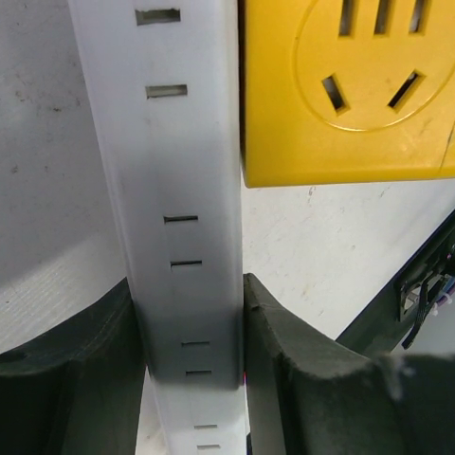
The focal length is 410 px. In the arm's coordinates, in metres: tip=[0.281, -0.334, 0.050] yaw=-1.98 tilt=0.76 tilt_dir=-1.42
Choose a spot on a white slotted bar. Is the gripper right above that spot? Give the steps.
White slotted bar: pixel (162, 59)
Where the gripper would land: (137, 234)
Offset right in the image ≈ -0.027 m (as if seen from straight overhead; perspective puts the point's pixel right of the landing spot)
Offset up in the image ≈ 0.079 m
Image right, in the arm's axes = (cos(yaw), sin(yaw)) = (cos(-1.98), sin(-1.98)) = (-0.398, -0.917)
Image up, in the arm's axes = (-sin(yaw), cos(yaw)) = (0.917, -0.398)
Move = offset right × image right + offset up × image up = -0.027 × (-0.398, -0.917) + 0.079 × (0.917, -0.398) = (0.083, -0.007) m
Goal = tip + move = (0.281, -0.334) + (0.083, -0.007) = (0.364, -0.341) m
Distance to move = √(0.083² + (-0.007)²) = 0.083 m
Lined up (within 0.02 m)? 0.083 ≥ 0.02, so no
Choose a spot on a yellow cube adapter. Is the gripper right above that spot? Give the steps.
Yellow cube adapter: pixel (391, 82)
Where the gripper would land: (137, 234)
Offset right in the image ≈ 0.010 m
Offset up in the image ≈ 0.074 m
Image right, in the arm's axes = (cos(yaw), sin(yaw)) = (cos(-1.98), sin(-1.98)) = (-0.398, -0.917)
Image up, in the arm's axes = (-sin(yaw), cos(yaw)) = (0.917, -0.398)
Move = offset right × image right + offset up × image up = 0.010 × (-0.398, -0.917) + 0.074 × (0.917, -0.398) = (0.064, -0.039) m
Goal = tip + move = (0.281, -0.334) + (0.064, -0.039) = (0.345, -0.373) m
Distance to move = √(0.064² + (-0.039)²) = 0.075 m
Lined up (within 0.02 m)? 0.075 ≥ 0.02, so no
